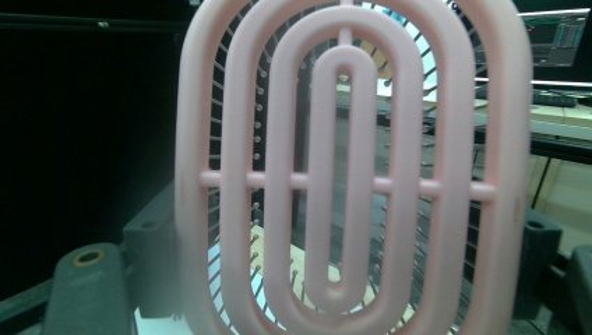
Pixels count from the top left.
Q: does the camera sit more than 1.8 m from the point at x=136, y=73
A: Nope.
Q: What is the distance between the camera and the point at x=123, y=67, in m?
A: 1.10
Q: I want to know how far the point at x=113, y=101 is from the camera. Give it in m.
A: 1.08
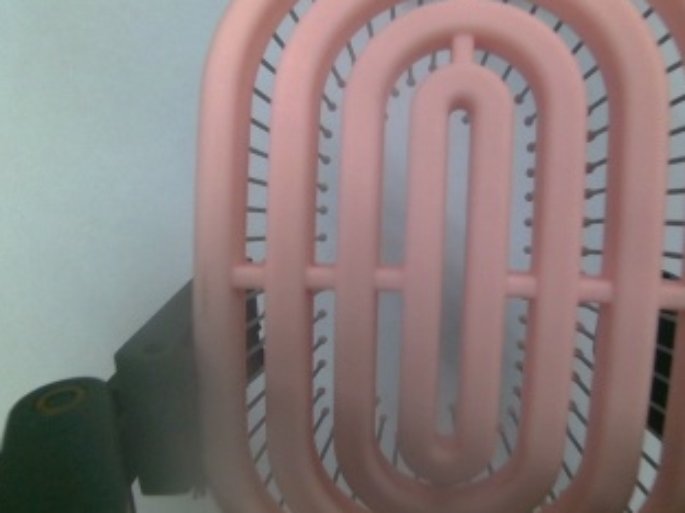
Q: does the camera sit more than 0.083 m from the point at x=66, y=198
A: Yep.
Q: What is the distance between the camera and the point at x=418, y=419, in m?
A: 0.06
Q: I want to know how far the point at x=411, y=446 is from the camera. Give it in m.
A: 0.06
